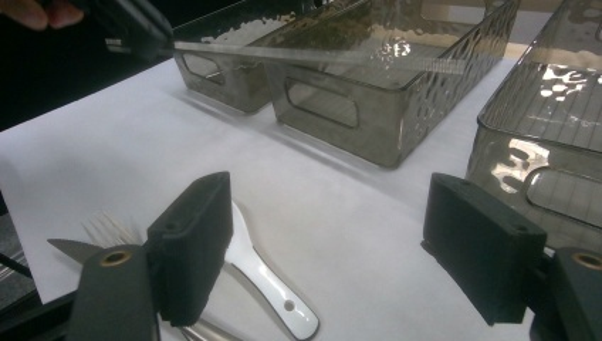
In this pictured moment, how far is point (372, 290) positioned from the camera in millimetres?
191

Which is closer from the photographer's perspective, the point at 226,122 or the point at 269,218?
the point at 269,218

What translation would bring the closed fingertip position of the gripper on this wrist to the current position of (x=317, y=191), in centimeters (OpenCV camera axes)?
(0.5, 1.1, 14.6)

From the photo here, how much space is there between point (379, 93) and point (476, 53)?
146mm

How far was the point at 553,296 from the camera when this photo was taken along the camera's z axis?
0.204 ft

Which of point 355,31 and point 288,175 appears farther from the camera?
point 355,31

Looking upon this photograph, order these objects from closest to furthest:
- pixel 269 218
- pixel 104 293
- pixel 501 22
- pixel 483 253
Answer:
pixel 104 293 → pixel 483 253 → pixel 269 218 → pixel 501 22

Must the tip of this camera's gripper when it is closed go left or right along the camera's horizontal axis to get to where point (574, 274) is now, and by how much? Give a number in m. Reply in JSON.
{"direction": "right", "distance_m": 0.043}

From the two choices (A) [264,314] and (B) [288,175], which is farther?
(B) [288,175]

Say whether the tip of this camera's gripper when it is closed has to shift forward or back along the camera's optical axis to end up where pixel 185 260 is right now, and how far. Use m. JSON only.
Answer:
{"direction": "back", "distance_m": 0.048}

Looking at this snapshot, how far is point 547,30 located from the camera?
26.8 centimetres

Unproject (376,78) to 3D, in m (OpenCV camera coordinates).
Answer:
(0.094, -0.113, 0.379)

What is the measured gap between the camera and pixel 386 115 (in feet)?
0.747

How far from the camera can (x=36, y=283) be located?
0.231 metres

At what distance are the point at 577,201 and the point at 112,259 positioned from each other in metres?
0.276

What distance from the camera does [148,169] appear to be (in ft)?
1.033

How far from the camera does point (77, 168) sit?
0.334m

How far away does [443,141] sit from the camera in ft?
0.922

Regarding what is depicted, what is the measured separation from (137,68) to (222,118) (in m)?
0.321

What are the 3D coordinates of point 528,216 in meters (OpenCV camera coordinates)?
(0.137, 0.028, 0.184)

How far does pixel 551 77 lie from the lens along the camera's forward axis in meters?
0.326

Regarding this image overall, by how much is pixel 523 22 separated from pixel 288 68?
353 millimetres

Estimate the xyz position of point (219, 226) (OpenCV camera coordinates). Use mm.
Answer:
(-22, 15, 84)

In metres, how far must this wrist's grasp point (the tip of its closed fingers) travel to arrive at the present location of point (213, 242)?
0.047

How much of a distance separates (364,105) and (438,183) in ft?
0.496

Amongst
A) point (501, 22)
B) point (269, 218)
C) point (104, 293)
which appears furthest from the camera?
point (501, 22)

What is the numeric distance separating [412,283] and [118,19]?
0.249 m
